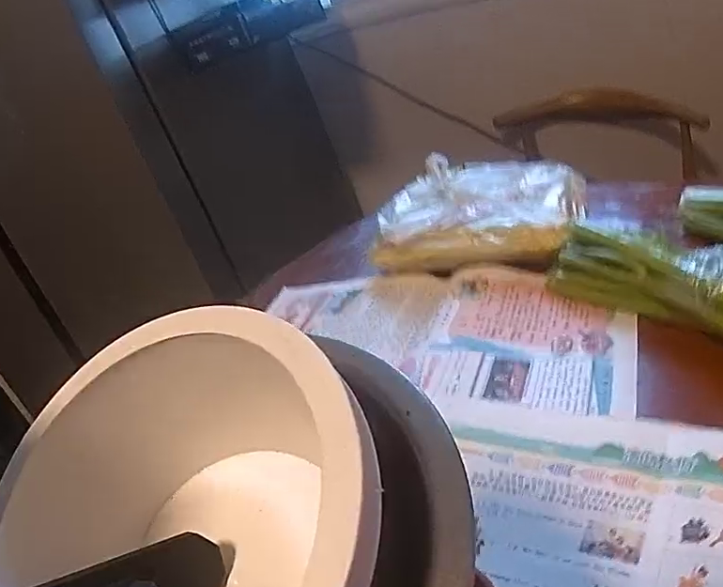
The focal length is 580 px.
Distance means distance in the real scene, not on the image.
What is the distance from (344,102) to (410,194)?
89.0 centimetres

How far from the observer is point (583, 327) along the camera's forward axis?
43.8 cm

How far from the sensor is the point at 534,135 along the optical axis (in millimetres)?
1304

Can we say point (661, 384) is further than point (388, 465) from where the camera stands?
Yes

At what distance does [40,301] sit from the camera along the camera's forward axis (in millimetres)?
1164

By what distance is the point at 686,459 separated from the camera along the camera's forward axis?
0.969 feet

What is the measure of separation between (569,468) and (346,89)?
124.9 cm

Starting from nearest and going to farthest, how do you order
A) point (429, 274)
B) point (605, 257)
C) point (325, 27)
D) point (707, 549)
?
1. point (707, 549)
2. point (605, 257)
3. point (429, 274)
4. point (325, 27)

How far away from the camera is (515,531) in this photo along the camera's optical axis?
0.956ft

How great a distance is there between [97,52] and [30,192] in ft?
1.127

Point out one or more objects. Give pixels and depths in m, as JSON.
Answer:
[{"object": "refrigerator", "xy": [79, 70], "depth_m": 0.809}]

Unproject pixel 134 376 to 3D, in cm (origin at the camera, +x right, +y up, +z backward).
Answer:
(-6.1, -2.1, -14.6)

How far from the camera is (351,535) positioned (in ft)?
0.294

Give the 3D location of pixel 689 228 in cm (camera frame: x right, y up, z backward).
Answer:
(32.9, 8.5, -51.8)

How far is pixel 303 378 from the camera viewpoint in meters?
0.117

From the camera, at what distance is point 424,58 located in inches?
51.40

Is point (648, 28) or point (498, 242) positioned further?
point (648, 28)

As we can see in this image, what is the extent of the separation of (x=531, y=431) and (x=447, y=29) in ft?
3.785
